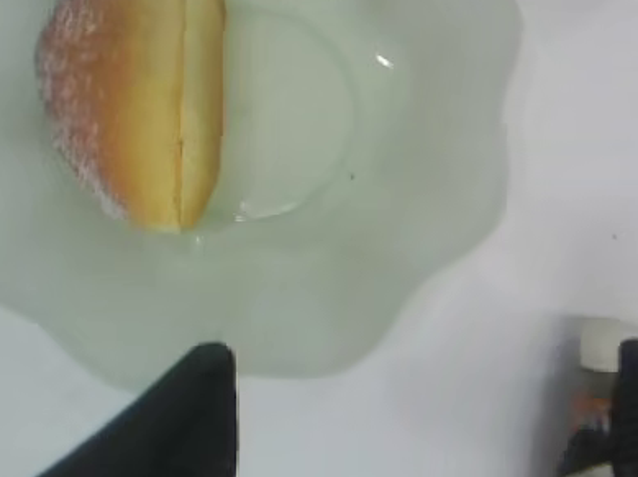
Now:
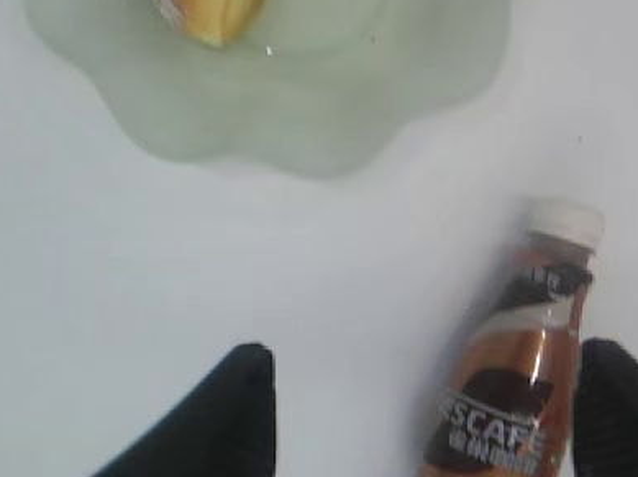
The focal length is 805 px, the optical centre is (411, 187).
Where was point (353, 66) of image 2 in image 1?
[336, 209]
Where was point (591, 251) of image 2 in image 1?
out of view
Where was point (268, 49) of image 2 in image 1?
[238, 218]
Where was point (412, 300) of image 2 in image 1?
[462, 465]
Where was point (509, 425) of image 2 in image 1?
out of view
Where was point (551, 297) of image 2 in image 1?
hidden
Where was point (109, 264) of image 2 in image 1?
out of view
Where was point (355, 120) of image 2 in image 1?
[351, 270]
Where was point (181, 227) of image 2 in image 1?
hidden
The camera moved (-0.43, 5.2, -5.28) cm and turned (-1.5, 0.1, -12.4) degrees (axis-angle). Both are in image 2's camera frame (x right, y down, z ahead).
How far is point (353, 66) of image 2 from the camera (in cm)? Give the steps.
In image 1: (336, 209)
Lens distortion: small
Without the rotation = (336, 209) rotated by (1.5, -0.1, 12.4) degrees = (334, 171)
Parallax in y = 171 - 66 = 105 px
Pixels from centre = 171 - 187 = -16 px
Depth = (focal length * move down - pixels from centre * move ahead) / parallax = (805 * 5.2 - (-16) * (-5.28)) / 105 = (4186 - 84.48) / 105 = 4101.52 / 105 = 39.1 cm
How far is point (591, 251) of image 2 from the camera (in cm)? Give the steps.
In image 1: out of view, so can't triangulate
Depth by eye: about 35.3 cm
